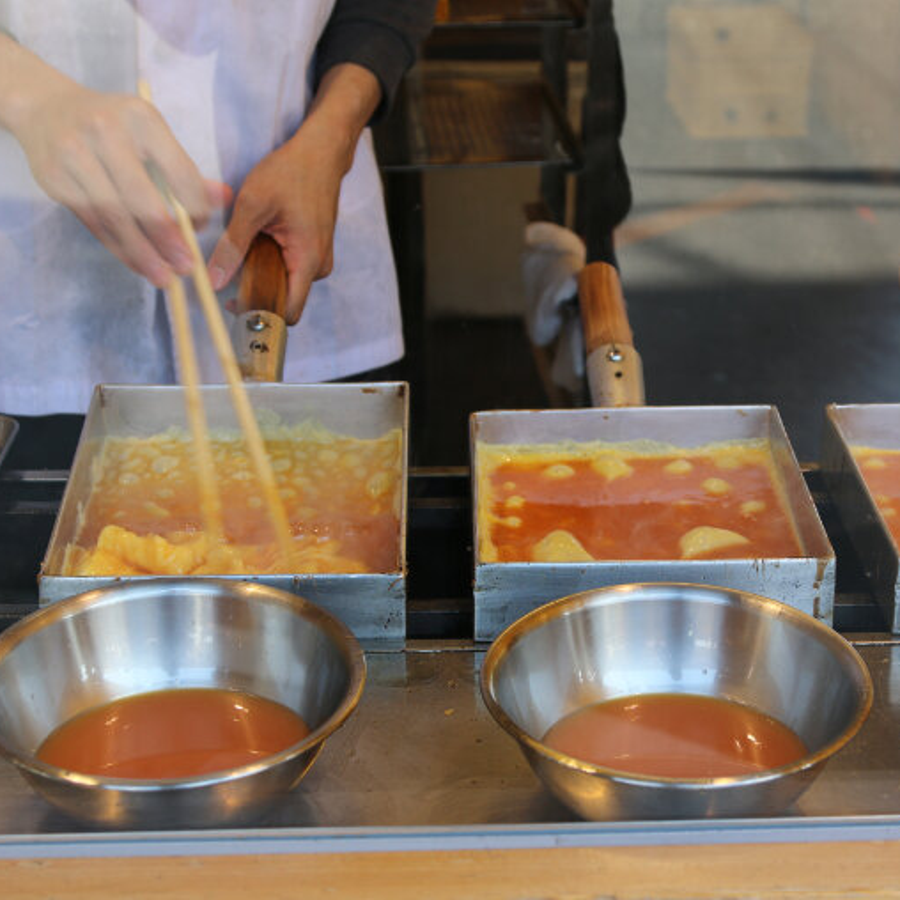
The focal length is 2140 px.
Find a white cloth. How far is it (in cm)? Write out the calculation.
Pixel: (555, 298)
Edge pixels: (544, 222), (567, 390)
Apparent span = √((567 − 544)² + (390 − 222)²) = 170 px
Real span ≈ 14.4 cm
Distance = focal length × real span / apparent span = 2140 × 14.4 / 170 = 181.3 cm
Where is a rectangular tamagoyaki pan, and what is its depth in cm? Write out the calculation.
Pixel: (271, 410)
Edge pixels: (87, 413), (403, 495)
Apparent span = √((403 − 87)² + (495 − 413)²) = 326 px
Real span ≈ 19.1 cm
Distance = focal length × real span / apparent span = 2140 × 19.1 / 326 = 125.4 cm
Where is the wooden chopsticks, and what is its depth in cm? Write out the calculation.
Pixel: (229, 378)
Edge pixels: (140, 84), (282, 558)
Apparent span = √((282 − 140)² + (558 − 84)²) = 495 px
Real span ≈ 28.9 cm
Distance = focal length × real span / apparent span = 2140 × 28.9 / 495 = 124.9 cm
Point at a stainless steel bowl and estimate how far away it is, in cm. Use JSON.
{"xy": [155, 661], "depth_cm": 108.2}
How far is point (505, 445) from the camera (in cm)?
126.4
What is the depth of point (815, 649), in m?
1.05
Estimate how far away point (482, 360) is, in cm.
185.2
